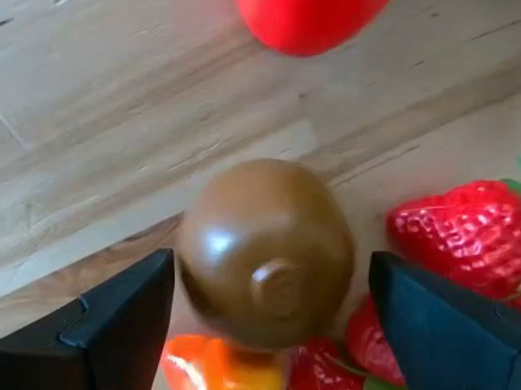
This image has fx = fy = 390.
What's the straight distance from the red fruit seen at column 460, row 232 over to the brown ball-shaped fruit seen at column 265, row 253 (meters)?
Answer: Approximately 0.051 m.
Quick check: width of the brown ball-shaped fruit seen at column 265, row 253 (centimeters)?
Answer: Approximately 4.3 cm.
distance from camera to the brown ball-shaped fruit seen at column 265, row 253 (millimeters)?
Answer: Approximately 87 mm.
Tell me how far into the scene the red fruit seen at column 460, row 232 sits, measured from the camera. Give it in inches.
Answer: Approximately 3.8 in.
